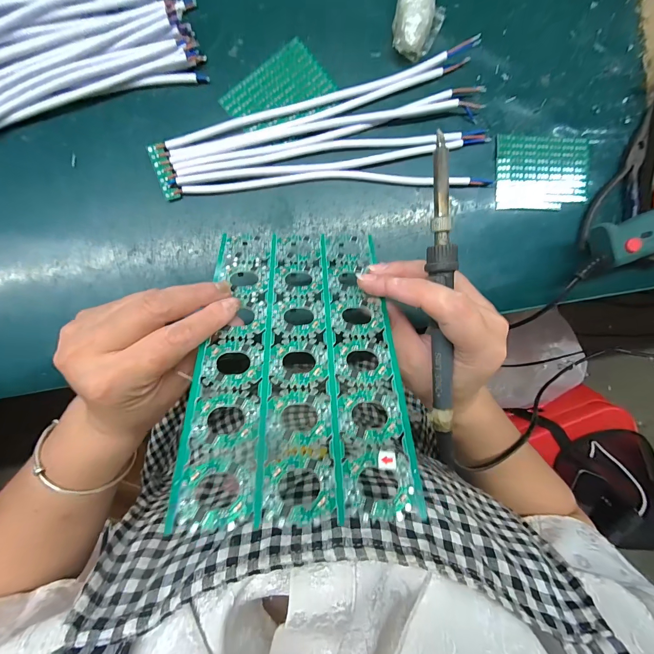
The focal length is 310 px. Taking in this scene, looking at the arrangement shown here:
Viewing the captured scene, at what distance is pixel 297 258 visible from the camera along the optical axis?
24.1 centimetres

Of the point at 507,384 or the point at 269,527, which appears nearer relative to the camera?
the point at 269,527

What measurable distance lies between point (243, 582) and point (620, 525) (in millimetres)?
740

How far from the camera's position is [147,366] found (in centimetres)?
16.9

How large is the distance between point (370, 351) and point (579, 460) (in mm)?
631

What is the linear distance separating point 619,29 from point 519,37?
0.347ft

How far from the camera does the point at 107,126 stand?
278 mm

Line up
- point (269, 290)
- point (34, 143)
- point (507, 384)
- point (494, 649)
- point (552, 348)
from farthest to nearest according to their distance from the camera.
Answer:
point (507, 384) > point (552, 348) > point (34, 143) > point (269, 290) > point (494, 649)

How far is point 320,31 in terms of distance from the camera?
28.8 centimetres

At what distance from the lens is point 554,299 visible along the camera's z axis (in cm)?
30.2

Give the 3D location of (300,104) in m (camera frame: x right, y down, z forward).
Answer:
(-0.025, -0.204, 0.288)

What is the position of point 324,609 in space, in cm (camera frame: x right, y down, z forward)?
(-0.1, 11.6, 12.9)

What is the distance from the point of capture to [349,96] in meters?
0.292

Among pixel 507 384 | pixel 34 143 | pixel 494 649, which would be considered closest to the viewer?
pixel 494 649

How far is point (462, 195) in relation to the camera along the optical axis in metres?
0.302

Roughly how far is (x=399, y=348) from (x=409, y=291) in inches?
2.12

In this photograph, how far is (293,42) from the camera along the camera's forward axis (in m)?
0.287

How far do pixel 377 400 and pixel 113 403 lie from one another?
0.472 ft

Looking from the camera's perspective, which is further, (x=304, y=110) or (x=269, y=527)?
(x=304, y=110)

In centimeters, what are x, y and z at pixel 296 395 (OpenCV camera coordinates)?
(-1.7, 3.9, 17.8)

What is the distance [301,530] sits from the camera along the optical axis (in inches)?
6.12

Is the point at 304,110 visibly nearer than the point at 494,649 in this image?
No

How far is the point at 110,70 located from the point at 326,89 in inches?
7.36
